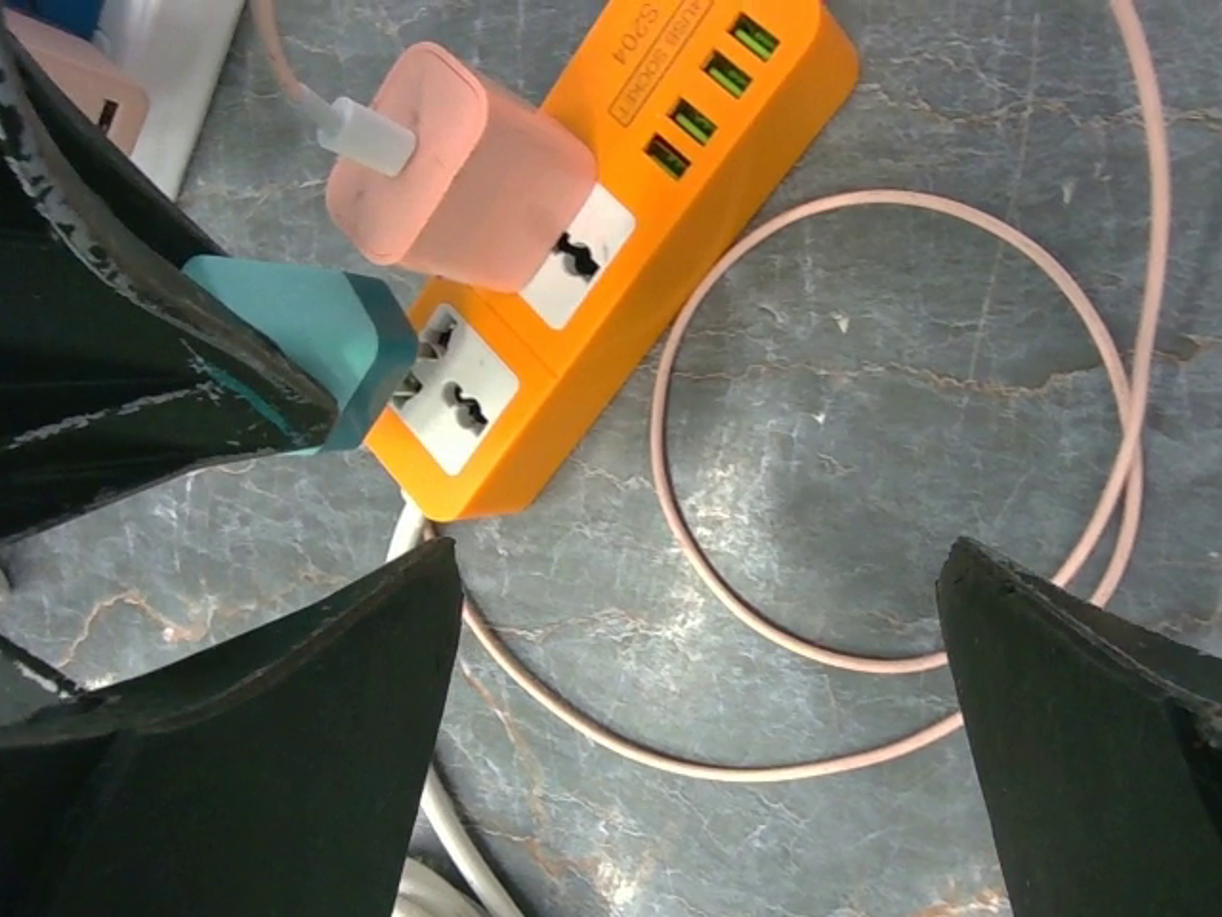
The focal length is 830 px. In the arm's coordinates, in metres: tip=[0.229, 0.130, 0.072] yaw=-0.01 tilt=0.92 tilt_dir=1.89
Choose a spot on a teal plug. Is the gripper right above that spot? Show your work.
Teal plug: pixel (327, 314)
Spot straight below the gripper: (807, 518)
Gap right in the image ≈ -0.083 m
Gap up in the image ≈ 0.047 m
Image right, in the arm's axes = (cos(yaw), sin(yaw)) = (cos(-0.01), sin(-0.01)) = (1.000, -0.010)
Image up, in the arm's axes = (-sin(yaw), cos(yaw)) = (0.010, 1.000)
Move = gap right * image right + gap up * image up = -0.083 * (1.000, -0.010) + 0.047 * (0.010, 1.000) = (-0.083, 0.048) m
Goal = tip + move = (0.229, 0.130) + (-0.083, 0.048) = (0.146, 0.178) m
Length of the move = sqrt((-0.083)^2 + 0.048^2) = 0.096 m
Lined up (within 0.02 m)? 0.096 >= 0.02, so no
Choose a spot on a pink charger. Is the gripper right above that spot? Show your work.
Pink charger: pixel (461, 220)
Spot straight below the gripper: (807, 518)
Gap right in the image ≈ -0.054 m
Gap up in the image ≈ 0.065 m
Image right, in the arm's axes = (cos(yaw), sin(yaw)) = (cos(-0.01), sin(-0.01)) = (1.000, -0.010)
Image up, in the arm's axes = (-sin(yaw), cos(yaw)) = (0.010, 1.000)
Move = gap right * image right + gap up * image up = -0.054 * (1.000, -0.010) + 0.065 * (0.010, 1.000) = (-0.053, 0.066) m
Goal = tip + move = (0.229, 0.130) + (-0.053, 0.066) = (0.176, 0.196) m
Length of the move = sqrt((-0.053)^2 + 0.066^2) = 0.085 m
Lined up (within 0.02 m)? 0.085 >= 0.02, so no
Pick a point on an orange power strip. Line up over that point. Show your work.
Orange power strip: pixel (703, 86)
Spot straight below the gripper: (807, 518)
Gap right in the image ≈ -0.014 m
Gap up in the image ≈ 0.098 m
Image right, in the arm's axes = (cos(yaw), sin(yaw)) = (cos(-0.01), sin(-0.01)) = (1.000, -0.010)
Image up, in the arm's axes = (-sin(yaw), cos(yaw)) = (0.010, 1.000)
Move = gap right * image right + gap up * image up = -0.014 * (1.000, -0.010) + 0.098 * (0.010, 1.000) = (-0.013, 0.098) m
Goal = tip + move = (0.229, 0.130) + (-0.013, 0.098) = (0.216, 0.228) m
Length of the move = sqrt((-0.013)^2 + 0.098^2) = 0.099 m
Lined up to begin with (within 0.02 m)? 0.099 >= 0.02, so no
